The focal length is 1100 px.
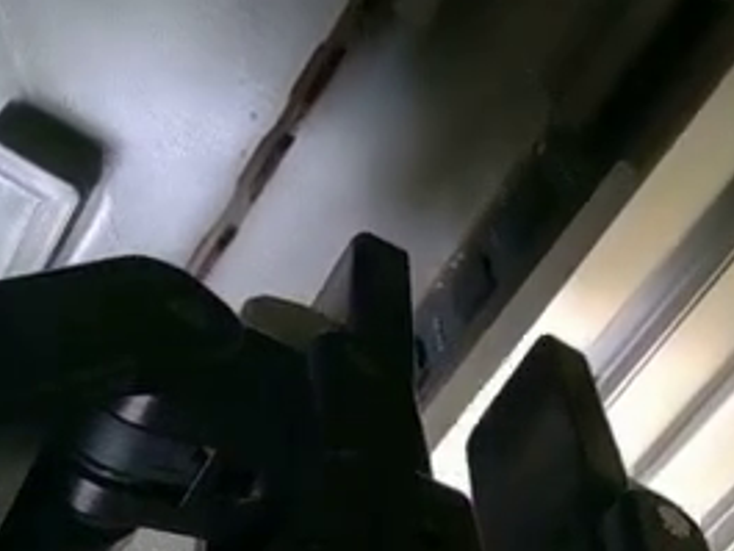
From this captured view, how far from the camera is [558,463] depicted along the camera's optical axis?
12.8 centimetres

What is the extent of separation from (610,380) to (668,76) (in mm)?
67

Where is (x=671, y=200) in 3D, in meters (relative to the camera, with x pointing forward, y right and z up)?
(0.180, 0.050, 0.012)

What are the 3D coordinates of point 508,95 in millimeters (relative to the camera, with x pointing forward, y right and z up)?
(167, 21, 27)

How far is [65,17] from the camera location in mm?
165

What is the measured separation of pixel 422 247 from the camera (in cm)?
17.6

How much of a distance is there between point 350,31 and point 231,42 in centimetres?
1.8

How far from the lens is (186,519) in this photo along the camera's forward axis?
0.335 ft

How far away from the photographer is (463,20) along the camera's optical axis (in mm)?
163

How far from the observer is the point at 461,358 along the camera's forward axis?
0.585 feet

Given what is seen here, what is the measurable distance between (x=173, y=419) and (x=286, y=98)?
0.265 ft

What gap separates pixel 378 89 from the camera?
167 millimetres

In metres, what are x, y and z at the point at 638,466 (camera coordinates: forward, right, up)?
(0.200, 0.051, -0.036)

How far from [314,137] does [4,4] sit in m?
0.05

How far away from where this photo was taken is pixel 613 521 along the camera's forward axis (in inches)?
4.46

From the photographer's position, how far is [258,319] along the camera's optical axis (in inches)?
4.78

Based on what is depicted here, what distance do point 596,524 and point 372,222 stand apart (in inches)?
2.86
